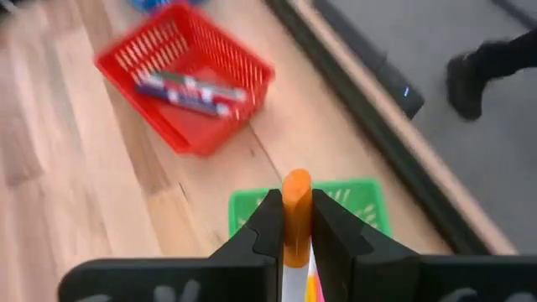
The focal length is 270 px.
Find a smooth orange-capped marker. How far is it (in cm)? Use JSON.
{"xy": [297, 195], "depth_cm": 8.9}
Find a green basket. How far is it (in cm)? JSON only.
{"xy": [357, 194], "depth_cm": 21.2}
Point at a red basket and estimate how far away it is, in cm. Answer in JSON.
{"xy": [178, 44], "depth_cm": 31.8}
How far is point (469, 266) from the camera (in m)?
0.035
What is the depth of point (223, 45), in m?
0.279
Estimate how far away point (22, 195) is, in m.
0.284
